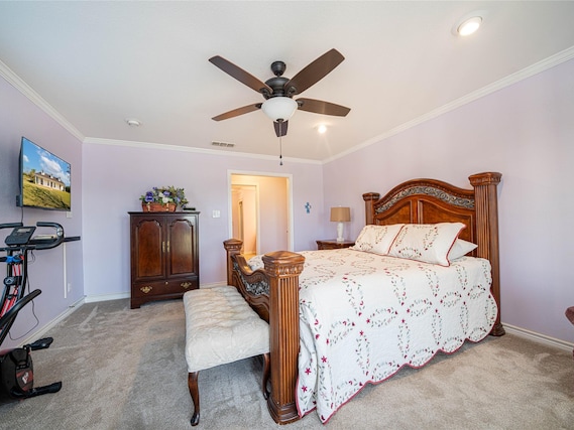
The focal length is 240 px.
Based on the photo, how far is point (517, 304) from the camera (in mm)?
2307

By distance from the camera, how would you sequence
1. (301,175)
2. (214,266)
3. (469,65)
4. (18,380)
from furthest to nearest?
(301,175), (214,266), (469,65), (18,380)

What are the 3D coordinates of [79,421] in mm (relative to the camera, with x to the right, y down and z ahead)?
(-1212, 1207, 1403)

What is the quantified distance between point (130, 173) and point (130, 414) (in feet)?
10.9

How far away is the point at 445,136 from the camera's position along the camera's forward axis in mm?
2866

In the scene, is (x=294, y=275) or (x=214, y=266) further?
(x=214, y=266)

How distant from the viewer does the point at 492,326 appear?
7.50 feet

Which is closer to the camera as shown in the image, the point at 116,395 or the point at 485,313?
the point at 116,395

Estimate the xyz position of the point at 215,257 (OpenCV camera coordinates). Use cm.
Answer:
(-126, 75, 427)

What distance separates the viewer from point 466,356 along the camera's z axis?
1.98 meters

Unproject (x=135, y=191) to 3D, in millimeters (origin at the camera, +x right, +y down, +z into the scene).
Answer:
(-2382, -361, 3802)

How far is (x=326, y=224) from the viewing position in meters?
5.17

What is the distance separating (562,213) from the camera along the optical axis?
203 centimetres

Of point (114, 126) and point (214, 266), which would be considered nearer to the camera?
point (114, 126)

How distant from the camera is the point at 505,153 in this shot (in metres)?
2.35

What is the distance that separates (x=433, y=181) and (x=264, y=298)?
245 cm

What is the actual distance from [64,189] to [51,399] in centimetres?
208

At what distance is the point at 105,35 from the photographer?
166 cm

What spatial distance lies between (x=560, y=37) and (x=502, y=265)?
1.90m

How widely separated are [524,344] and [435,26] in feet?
8.76

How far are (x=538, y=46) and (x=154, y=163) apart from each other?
180 inches

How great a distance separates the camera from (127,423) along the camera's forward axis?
4.55 ft

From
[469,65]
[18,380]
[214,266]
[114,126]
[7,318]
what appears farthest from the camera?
[214,266]
